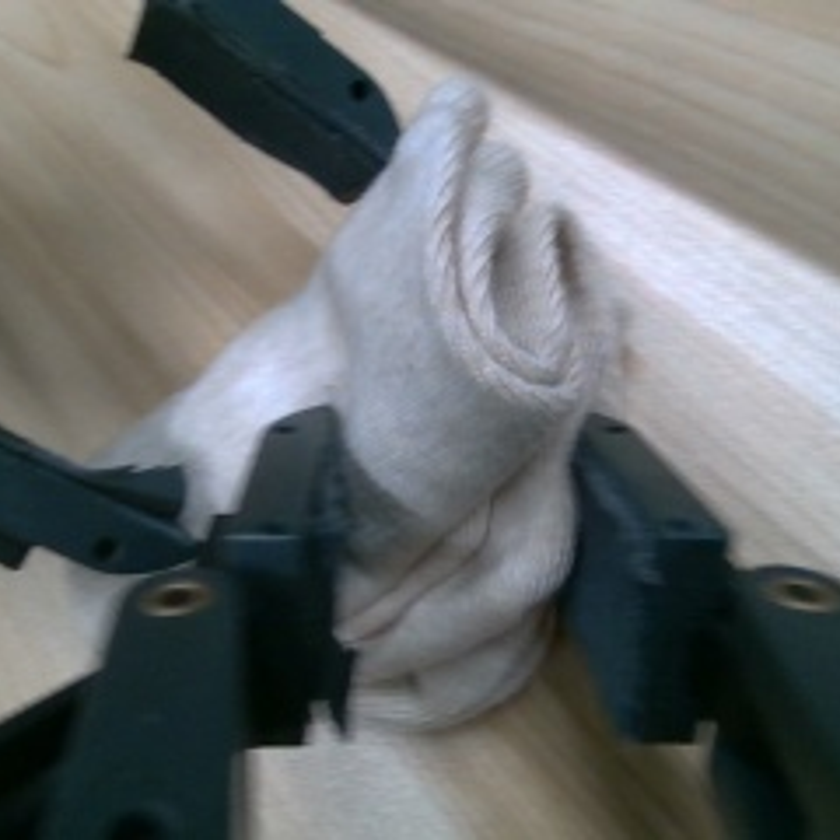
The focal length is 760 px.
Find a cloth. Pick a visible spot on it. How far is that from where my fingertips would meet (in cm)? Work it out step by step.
Where the fingertips would meet: at (436, 464), depth ≈ 11.2 cm
Cloth: at (446, 330), depth ≈ 7.2 cm
Forward = object depth − fingertip depth = 7.2 − 11.2 = -4.0 cm
Right of the fingertips ≈ -0.2 cm
Down from the fingertips ≈ -1.5 cm
Distance = √(forward² + right² + down²) = √((-4.0)² + (-0.2)² + (-1.5)²) = 4.3 cm
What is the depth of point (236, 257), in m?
0.150
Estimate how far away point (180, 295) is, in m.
0.151
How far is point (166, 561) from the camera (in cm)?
9.6
